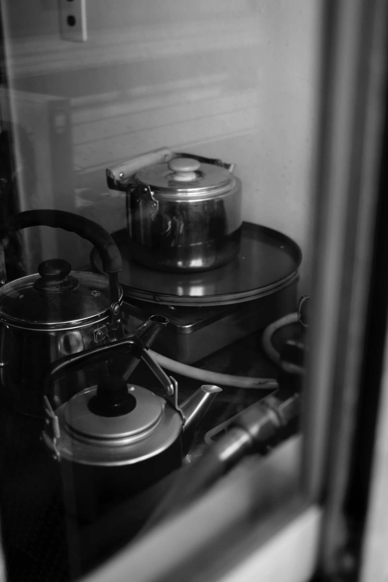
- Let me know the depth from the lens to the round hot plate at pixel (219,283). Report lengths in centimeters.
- Close to 125.8 centimeters.
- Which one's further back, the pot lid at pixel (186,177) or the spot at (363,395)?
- I'd go with the pot lid at pixel (186,177).
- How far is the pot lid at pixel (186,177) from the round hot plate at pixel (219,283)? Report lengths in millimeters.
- It's about 172 millimeters.
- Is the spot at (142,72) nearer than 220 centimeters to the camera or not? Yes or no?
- Yes.
